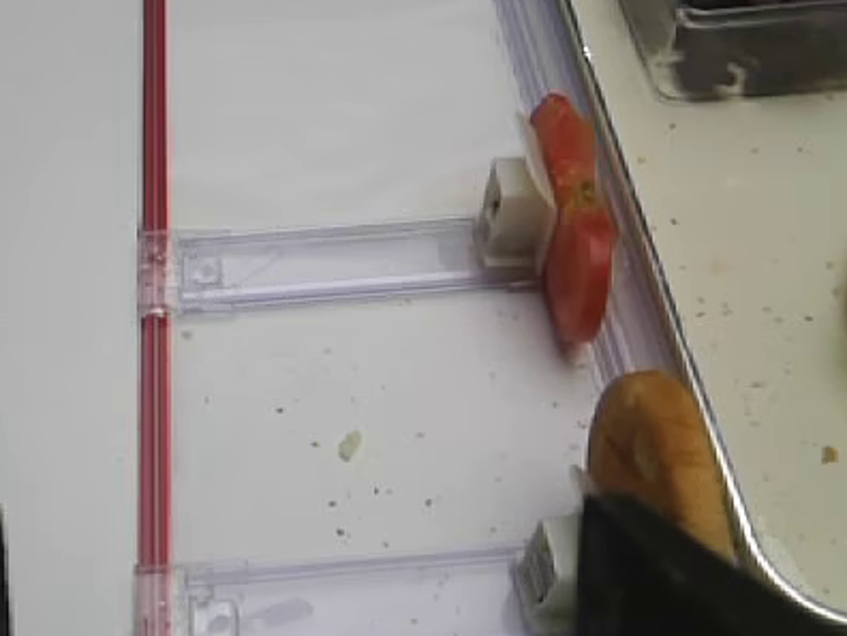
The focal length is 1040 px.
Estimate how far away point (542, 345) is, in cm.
38.8
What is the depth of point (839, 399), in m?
0.37
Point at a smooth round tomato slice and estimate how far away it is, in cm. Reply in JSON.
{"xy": [578, 260], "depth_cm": 35.2}
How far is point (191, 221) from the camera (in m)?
0.42
